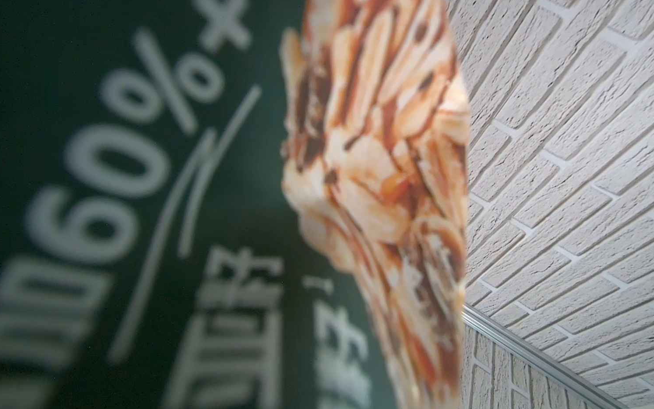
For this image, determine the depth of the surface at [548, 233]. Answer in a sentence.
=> I'd say 22.4 inches.
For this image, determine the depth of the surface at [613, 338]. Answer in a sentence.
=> I'd say 25.8 inches.
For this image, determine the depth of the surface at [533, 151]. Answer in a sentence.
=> I'd say 19.2 inches.
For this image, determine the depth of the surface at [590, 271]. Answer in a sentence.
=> I'd say 22.8 inches.
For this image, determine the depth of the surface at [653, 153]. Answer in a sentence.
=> I'd say 16.9 inches.
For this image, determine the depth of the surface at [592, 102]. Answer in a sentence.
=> I'd say 16.4 inches.
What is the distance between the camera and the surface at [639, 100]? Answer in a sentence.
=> It's 15.6 inches away.
